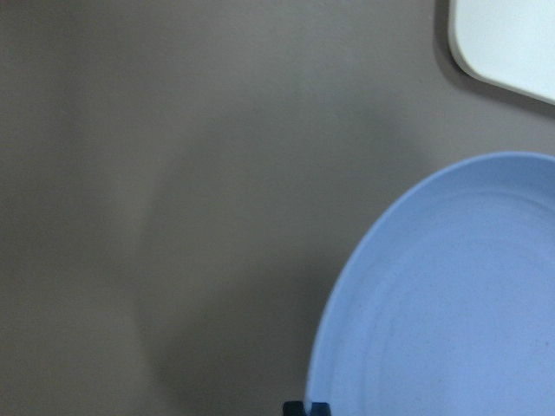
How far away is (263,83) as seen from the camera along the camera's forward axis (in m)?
0.245

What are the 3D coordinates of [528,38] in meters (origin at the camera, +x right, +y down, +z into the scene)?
(0.215, -0.147, 0.343)

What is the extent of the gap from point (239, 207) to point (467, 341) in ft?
0.449

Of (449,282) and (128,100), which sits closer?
(449,282)

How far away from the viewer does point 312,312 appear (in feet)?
0.820

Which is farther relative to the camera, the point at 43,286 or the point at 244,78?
the point at 244,78

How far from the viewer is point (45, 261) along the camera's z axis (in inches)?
7.64

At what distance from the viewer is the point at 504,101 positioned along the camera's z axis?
33.1 centimetres

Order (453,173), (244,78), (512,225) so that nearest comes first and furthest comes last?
(453,173) → (512,225) → (244,78)

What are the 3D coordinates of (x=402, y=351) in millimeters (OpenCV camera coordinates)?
(57, 64, 184)

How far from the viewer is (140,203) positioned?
21.3 centimetres

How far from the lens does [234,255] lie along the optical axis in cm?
23.2

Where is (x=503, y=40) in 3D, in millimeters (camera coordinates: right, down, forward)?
(185, -140, 329)

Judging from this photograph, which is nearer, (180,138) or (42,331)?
(42,331)

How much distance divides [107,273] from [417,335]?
15.4cm

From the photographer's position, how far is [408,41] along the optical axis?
0.292 metres

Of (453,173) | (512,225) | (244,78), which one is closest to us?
(453,173)

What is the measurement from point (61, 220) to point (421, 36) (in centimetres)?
26.9

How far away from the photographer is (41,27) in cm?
19.8

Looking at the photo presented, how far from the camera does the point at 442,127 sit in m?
0.301

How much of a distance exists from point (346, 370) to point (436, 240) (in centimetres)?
7.4

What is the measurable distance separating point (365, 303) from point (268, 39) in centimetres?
16.8

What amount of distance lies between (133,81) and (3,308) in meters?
0.128
